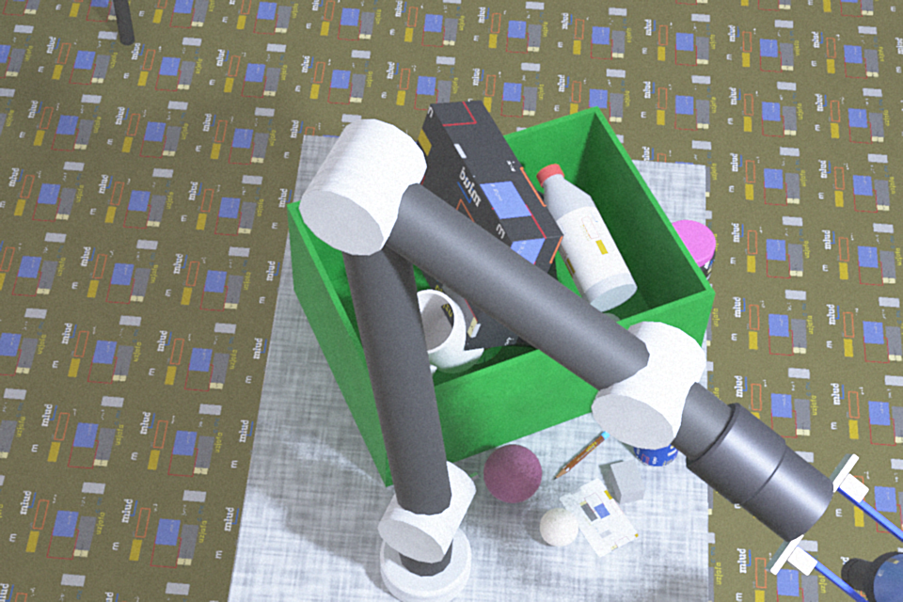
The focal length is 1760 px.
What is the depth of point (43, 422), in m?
2.871
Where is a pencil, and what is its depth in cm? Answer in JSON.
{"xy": [583, 453], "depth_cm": 204.1}
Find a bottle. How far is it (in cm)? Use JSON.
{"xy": [586, 243], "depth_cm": 200.5}
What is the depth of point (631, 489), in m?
1.998
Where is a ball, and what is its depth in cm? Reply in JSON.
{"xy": [559, 527], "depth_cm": 194.9}
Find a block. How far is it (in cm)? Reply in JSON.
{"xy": [626, 482], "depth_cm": 200.3}
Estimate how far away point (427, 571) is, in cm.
190.6
